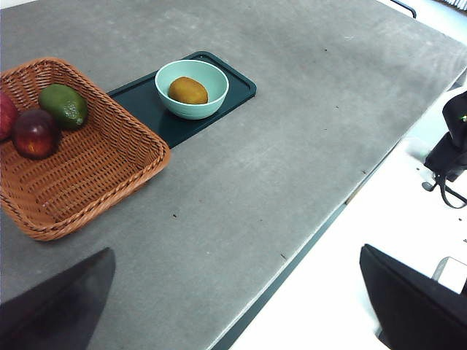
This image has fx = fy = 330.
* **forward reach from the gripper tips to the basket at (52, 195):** 30 cm
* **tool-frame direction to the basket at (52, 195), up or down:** Down
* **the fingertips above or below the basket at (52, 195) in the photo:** Below
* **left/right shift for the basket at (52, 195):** Left by 25 cm
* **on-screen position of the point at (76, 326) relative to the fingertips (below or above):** Below
